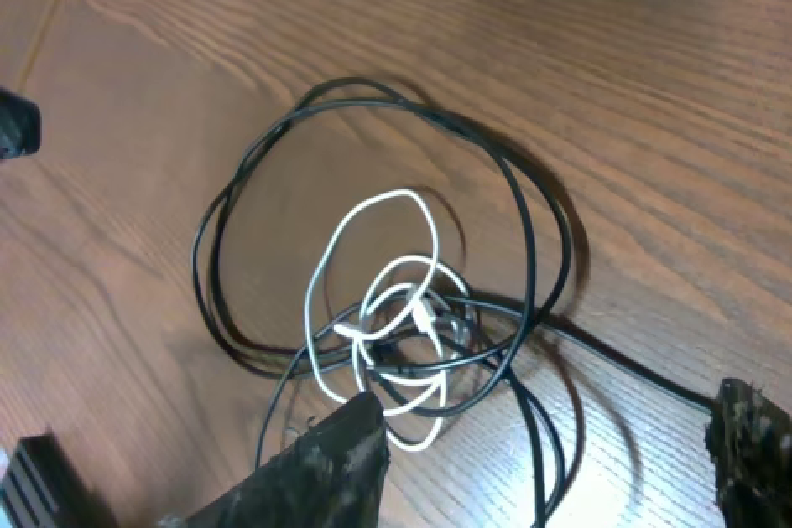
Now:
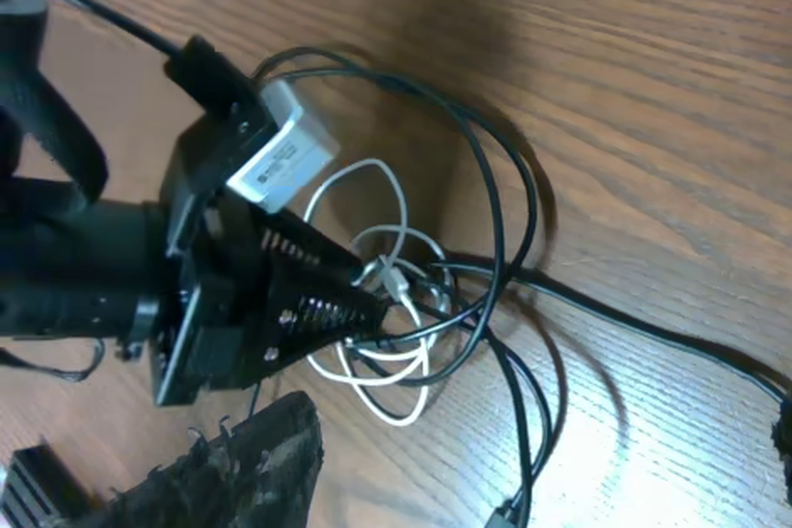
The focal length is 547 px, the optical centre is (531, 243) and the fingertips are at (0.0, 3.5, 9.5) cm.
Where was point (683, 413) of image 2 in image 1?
[699, 475]
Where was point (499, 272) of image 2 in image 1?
[527, 314]
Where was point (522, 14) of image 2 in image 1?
[572, 69]
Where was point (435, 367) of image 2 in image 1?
[452, 401]
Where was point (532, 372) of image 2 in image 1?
[550, 418]
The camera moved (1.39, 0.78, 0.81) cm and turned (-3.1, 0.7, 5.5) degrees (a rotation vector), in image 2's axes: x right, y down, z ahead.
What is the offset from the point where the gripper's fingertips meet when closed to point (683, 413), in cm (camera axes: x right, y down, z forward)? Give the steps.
Same point in image 1: (699, 475)
Lens distortion: small
Without the rotation = (699, 475) rotated by (3.1, -0.7, -5.5) degrees = (708, 424)
Disparity in x = 708 - 683 = 25 px
Pixels from centre = 708 - 531 = 177 px
Depth = (focal length * move right - pixels from centre * move ahead) / disparity = (547 * 1.39 - 177 * 0.81) / 25 = (760.33 - 143.37) / 25 = 616.96 / 25 = 24.7 cm
Right of the camera = (x - centre x) * depth / focal length = (683 - 531) * 24.7 / 547 = 6.9 cm
Down from the camera = (y - centre y) * depth / focal length = (413 - 243) * 24.7 / 547 = 7.7 cm
Offset = (right, down, depth) - fingertips = (6.9, 7.7, 24.7) - (0.0, 3.5, 9.5) = (6.9, 4.2, 15.2) cm
Would the fingertips close on that exact spot? no
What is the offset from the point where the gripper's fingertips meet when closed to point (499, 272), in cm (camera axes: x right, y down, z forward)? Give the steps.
Same point in image 1: (527, 314)
Lens distortion: small
Without the rotation = (527, 314) rotated by (3.1, -0.7, -5.5) degrees = (526, 285)
Disparity in x = 526 - 499 = 27 px
Pixels from centre = 526 - 531 = -5 px
Depth = (focal length * move right - pixels from centre * move ahead) / disparity = (547 * 1.39 - (-5) * 0.81) / 27 = (760.33 - (-4.05)) / 27 = 764.38 / 27 = 28.3 cm
Right of the camera = (x - centre x) * depth / focal length = (499 - 531) * 28.3 / 547 = -1.7 cm
Down from the camera = (y - centre y) * depth / focal length = (272 - 243) * 28.3 / 547 = 1.5 cm
Offset = (right, down, depth) - fingertips = (-1.7, 1.5, 28.3) - (0.0, 3.5, 9.5) = (-1.7, -2.0, 18.8) cm
Would the fingertips close on that exact spot? no
